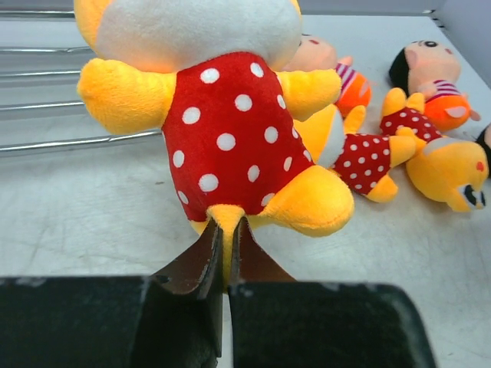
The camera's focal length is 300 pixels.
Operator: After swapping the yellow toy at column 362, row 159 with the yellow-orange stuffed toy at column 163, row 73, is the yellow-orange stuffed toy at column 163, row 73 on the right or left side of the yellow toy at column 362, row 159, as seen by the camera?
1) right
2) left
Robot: 1
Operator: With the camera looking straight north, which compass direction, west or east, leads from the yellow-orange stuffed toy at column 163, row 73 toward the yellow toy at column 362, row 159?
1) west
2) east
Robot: 2
